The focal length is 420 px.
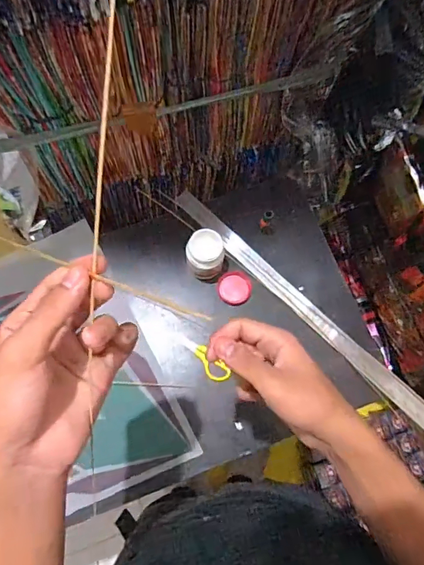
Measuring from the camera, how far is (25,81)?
1.658 ft

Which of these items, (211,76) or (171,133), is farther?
(171,133)

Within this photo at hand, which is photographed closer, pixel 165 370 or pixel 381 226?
pixel 165 370

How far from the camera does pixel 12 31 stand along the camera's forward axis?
0.430 m

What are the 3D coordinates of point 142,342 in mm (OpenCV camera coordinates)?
(-108, 94, 663)

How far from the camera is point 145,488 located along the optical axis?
1.967 feet

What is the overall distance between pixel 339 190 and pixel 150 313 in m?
0.704

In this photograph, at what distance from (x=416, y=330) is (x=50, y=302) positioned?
31.06 inches

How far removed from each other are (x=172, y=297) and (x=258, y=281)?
0.140m

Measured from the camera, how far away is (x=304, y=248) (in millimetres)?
685

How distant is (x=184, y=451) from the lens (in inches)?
24.23

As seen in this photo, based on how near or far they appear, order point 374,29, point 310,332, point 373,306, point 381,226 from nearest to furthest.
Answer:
point 310,332, point 374,29, point 381,226, point 373,306

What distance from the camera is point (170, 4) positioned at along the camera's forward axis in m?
0.469

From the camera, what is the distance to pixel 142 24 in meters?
0.479

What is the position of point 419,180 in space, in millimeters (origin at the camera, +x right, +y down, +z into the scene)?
(352, -174, 724)

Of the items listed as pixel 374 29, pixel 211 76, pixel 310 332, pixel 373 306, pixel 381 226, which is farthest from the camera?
pixel 373 306

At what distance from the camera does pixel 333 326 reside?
26.66 inches

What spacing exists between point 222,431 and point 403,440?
2.609ft

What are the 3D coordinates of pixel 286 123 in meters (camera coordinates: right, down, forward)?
(0.131, -0.279, 0.741)

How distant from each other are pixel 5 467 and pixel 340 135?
0.949 m

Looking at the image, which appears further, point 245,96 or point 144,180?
point 144,180

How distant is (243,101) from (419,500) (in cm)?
58.0

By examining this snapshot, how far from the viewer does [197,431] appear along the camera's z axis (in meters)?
0.622
